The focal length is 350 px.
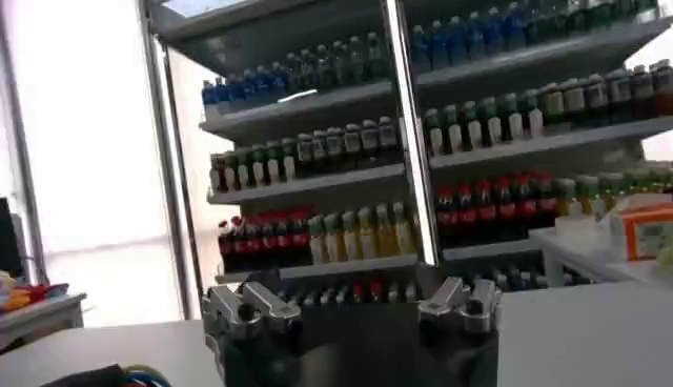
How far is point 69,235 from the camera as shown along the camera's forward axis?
8.436 ft

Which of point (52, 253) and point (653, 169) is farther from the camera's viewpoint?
point (52, 253)

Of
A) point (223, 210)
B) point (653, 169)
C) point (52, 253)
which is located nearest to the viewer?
point (653, 169)

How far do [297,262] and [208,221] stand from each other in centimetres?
101.9

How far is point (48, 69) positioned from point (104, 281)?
1608 millimetres

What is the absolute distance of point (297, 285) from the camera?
5.522 feet

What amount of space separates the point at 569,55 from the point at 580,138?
0.317 meters

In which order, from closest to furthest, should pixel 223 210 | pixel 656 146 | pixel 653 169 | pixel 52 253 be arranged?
pixel 653 169, pixel 656 146, pixel 223 210, pixel 52 253

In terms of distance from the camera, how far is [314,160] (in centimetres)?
149.4

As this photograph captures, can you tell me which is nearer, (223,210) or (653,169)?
(653,169)

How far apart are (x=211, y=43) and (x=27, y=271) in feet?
8.293

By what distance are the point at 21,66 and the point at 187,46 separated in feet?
6.716

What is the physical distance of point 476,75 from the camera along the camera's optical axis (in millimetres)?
1329

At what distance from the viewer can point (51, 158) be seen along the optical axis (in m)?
2.581

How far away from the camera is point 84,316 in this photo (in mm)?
2563

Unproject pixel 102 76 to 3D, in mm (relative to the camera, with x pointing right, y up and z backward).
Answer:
(-1675, 871, -2425)

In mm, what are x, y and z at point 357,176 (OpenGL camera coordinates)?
(67, 97, -1415)

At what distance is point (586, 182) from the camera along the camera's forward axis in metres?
1.238

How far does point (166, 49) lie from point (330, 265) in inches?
45.16

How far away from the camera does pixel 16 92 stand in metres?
2.628

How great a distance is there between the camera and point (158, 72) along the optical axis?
2.295m

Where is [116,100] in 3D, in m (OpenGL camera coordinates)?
(-1.565, 0.695, -2.407)
